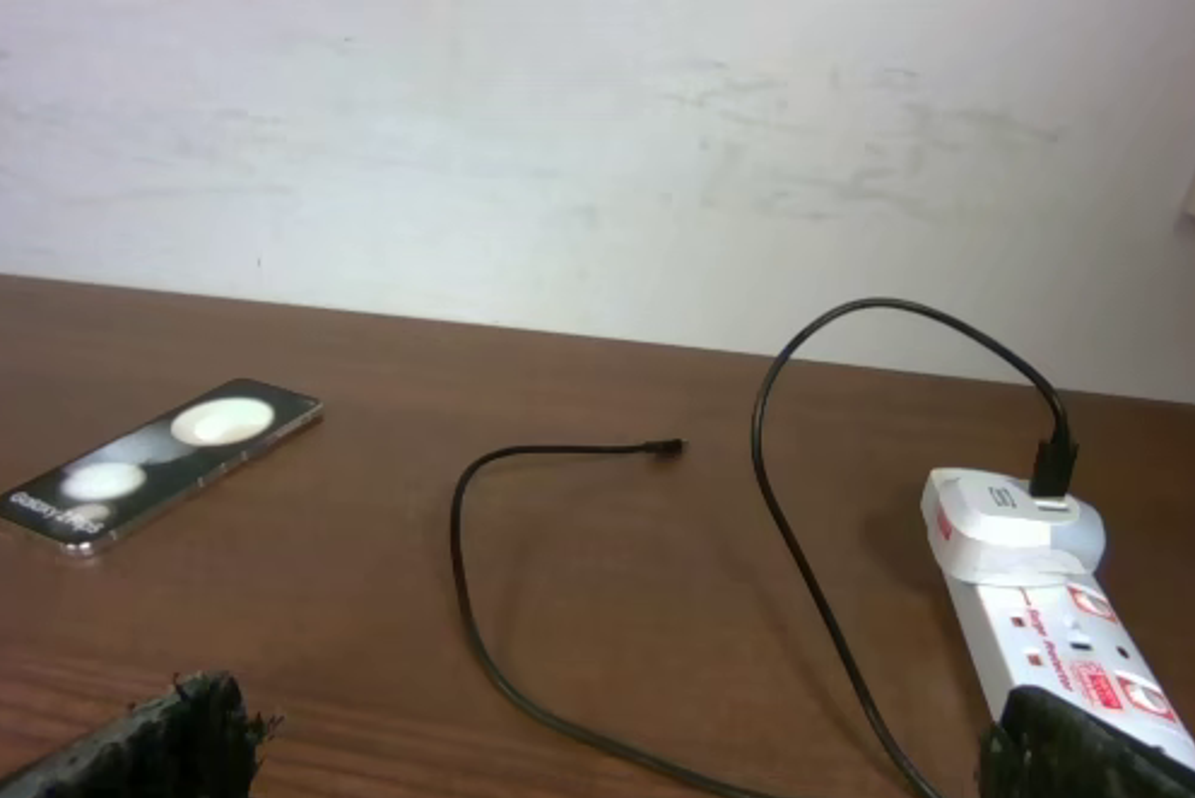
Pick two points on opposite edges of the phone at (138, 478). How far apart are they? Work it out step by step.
True size ~ 16.5 cm
Opposite edges: (30, 532), (306, 395)
Apparent size = sqrt((306 - 30)**2 + (532 - 395)**2) = 308 px
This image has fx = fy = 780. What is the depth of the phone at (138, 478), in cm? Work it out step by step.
Depth = focal length * true size / apparent size = 780 * 16.5 / 308 = 41.8 cm
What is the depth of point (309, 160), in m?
0.589
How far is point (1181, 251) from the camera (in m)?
0.558
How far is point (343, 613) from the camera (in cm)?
34.5
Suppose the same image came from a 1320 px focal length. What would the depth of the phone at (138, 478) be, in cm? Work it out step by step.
Depth = focal length * true size / apparent size = 1320 * 16.5 / 308 = 70.7 cm
